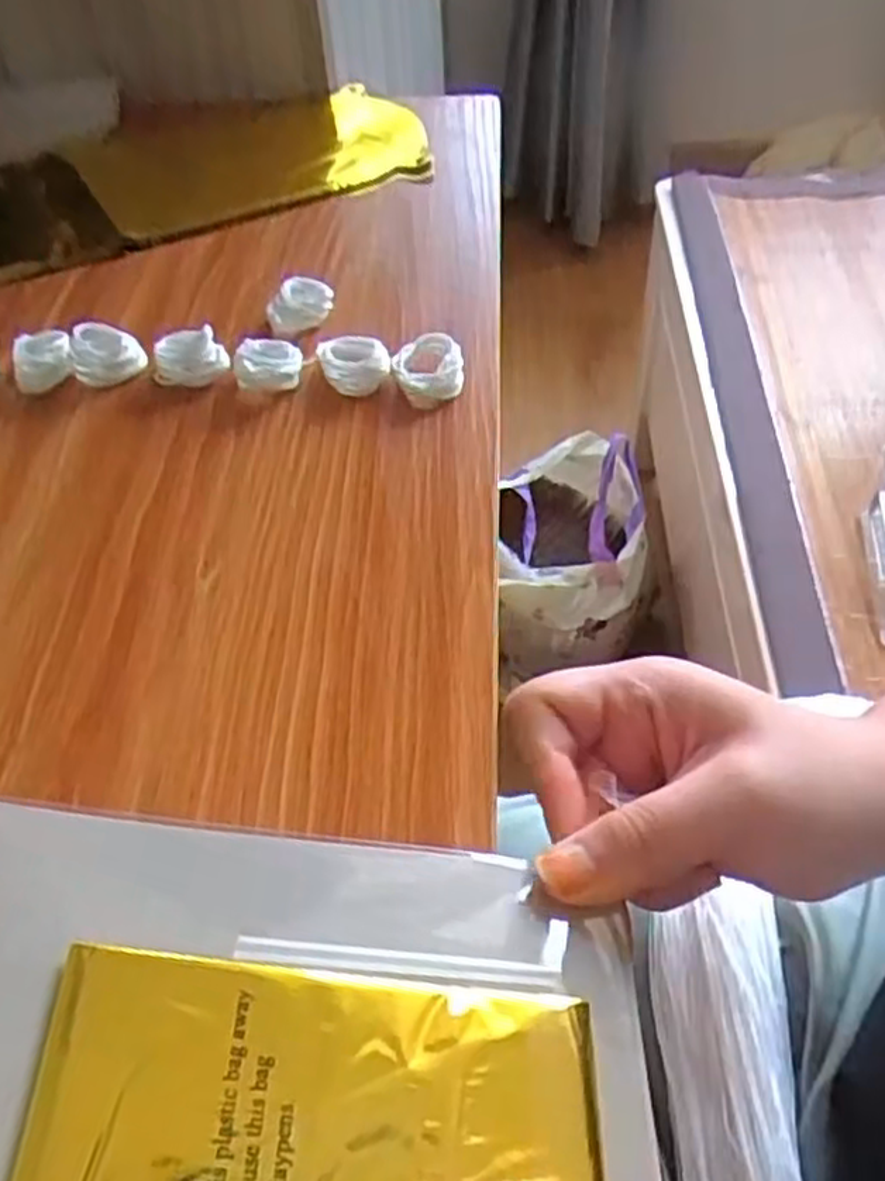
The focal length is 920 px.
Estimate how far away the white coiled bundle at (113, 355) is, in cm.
38.8
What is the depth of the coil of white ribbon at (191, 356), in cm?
38.4
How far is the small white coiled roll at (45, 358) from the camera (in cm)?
38.9
